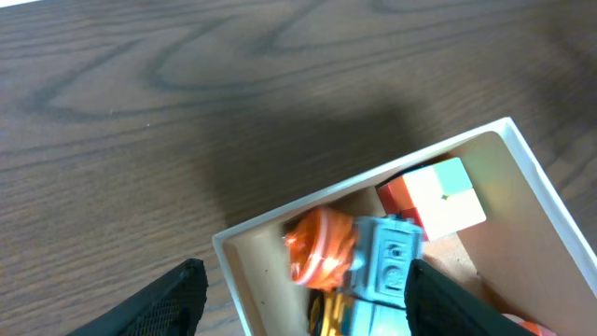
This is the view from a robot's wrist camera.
> If the orange toy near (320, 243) should be pushed toward the multicoloured puzzle cube near (430, 195), do the fingers go on its right or left side in the camera image?
left
> After a horizontal flip of the picture, which one should I tell a viewer is the leftmost, the orange toy or the multicoloured puzzle cube near (430, 195)?
the multicoloured puzzle cube
